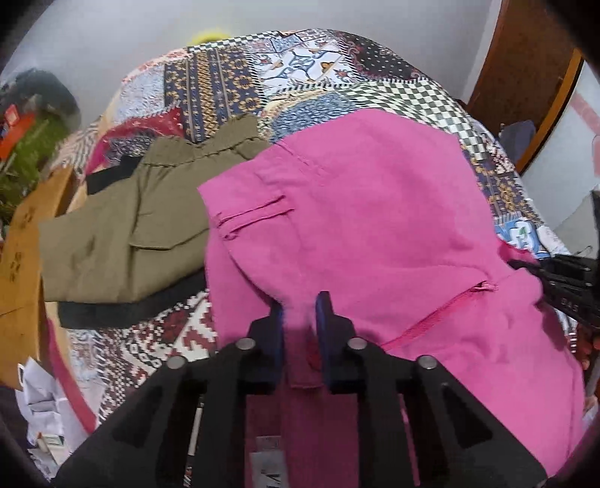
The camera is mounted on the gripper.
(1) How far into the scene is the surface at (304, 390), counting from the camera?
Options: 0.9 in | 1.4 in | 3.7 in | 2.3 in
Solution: 3.7 in
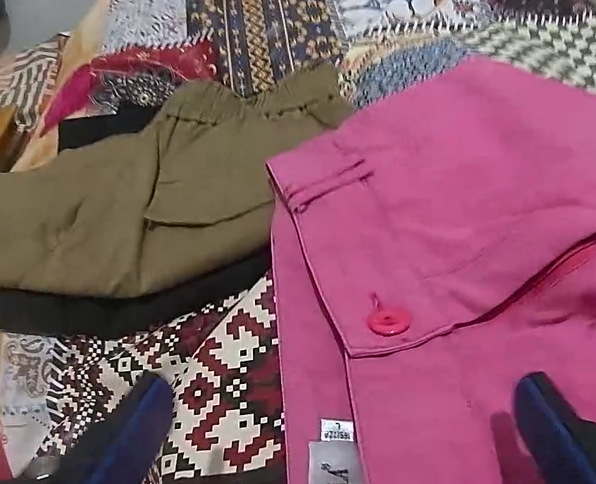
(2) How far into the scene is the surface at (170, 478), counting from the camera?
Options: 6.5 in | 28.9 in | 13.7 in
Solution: 6.5 in
